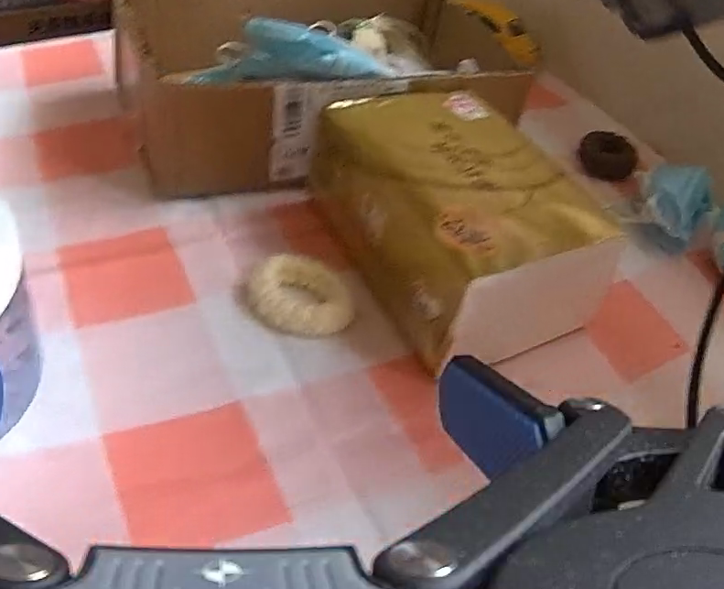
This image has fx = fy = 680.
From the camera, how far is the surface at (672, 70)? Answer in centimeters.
44.6 cm

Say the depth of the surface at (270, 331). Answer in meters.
0.292 m

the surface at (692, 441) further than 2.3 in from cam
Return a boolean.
true

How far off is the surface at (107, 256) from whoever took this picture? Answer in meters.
0.308 m

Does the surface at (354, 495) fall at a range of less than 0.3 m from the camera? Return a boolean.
true

